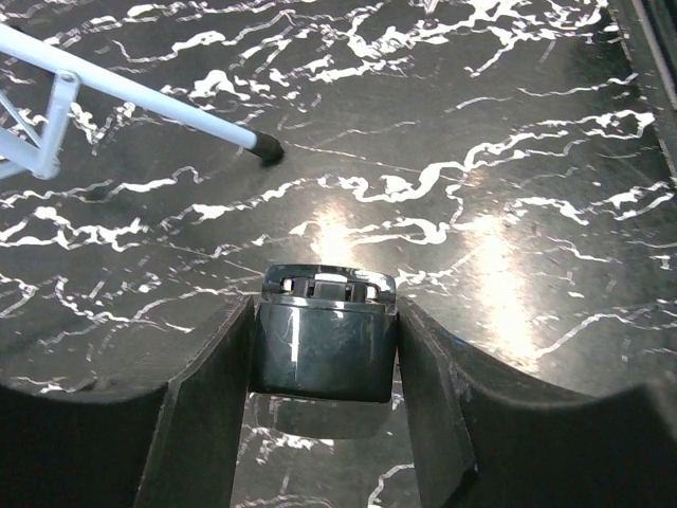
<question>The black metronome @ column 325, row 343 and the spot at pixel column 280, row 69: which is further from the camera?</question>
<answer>That's the spot at pixel column 280, row 69.</answer>
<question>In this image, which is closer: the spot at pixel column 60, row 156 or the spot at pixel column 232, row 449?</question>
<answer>That's the spot at pixel column 232, row 449.</answer>
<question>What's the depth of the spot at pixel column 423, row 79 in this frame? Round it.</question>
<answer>Close to 14 inches.</answer>
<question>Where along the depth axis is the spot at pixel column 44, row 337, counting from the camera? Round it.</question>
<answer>The spot at pixel column 44, row 337 sits about 14 inches away.</answer>
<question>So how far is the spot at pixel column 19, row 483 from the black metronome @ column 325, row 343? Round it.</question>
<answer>Estimated: 3 inches.</answer>
